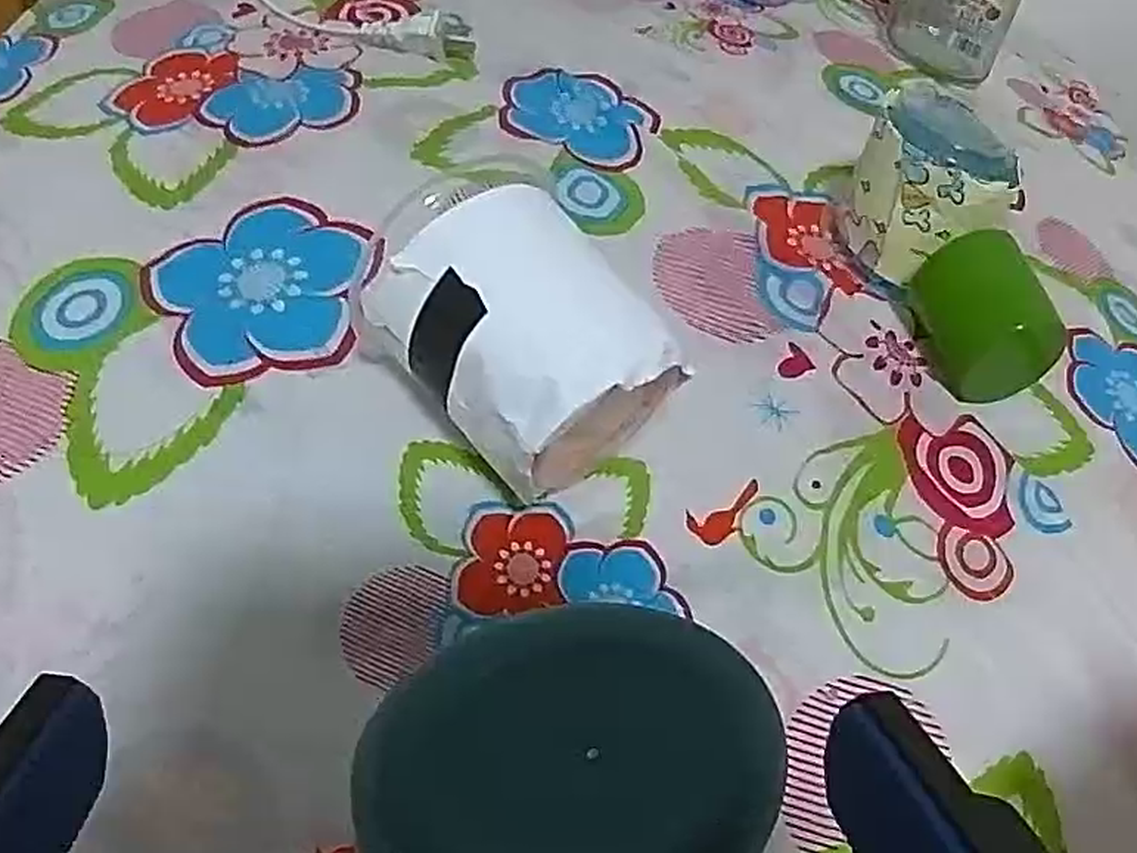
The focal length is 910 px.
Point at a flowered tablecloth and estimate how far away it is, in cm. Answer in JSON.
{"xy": [186, 582], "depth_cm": 24.6}
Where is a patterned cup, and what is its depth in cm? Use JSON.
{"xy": [937, 170], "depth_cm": 30.2}
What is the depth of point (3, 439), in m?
0.270
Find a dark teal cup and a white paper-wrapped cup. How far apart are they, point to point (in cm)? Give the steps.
Dark teal cup: at (569, 818), depth ≈ 11.0 cm
White paper-wrapped cup: at (525, 329), depth ≈ 23.0 cm
Difference in the image plane ≈ 7.6 cm
Depth difference = 23.0 − 11.0 = 12.0 cm
Total distance = √(difference in the image plane² + depth difference²) = √(7.6² + 12.0²) = 14.2 cm
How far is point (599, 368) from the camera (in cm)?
22.3
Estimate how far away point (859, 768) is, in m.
0.101
